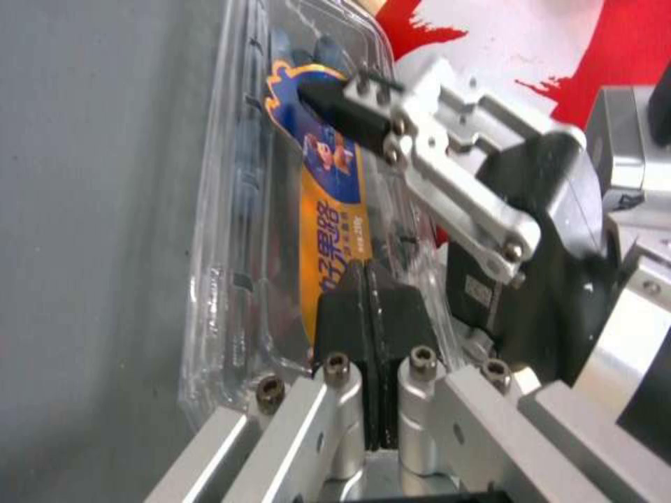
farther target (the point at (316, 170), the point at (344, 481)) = The point at (316, 170).
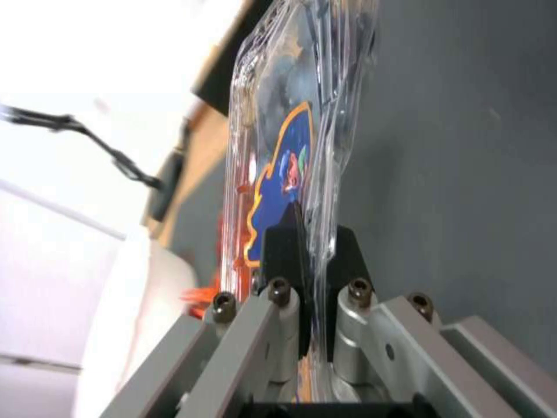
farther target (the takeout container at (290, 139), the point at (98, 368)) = The point at (98, 368).
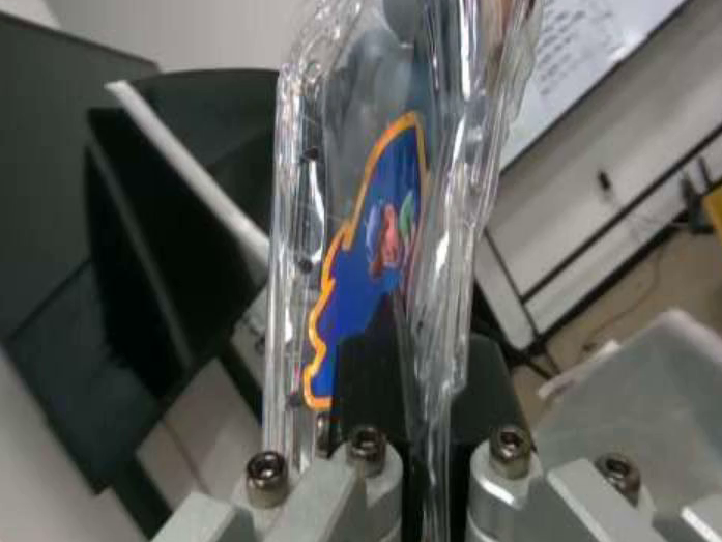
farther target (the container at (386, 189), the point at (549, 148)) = The point at (549, 148).
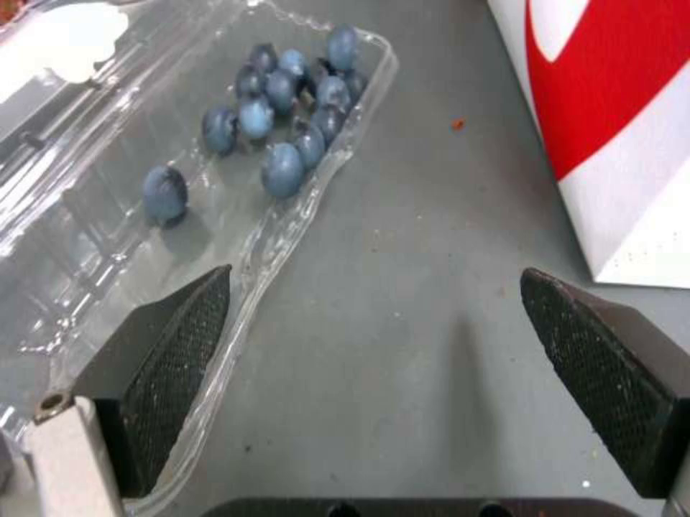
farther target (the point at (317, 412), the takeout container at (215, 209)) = The takeout container at (215, 209).
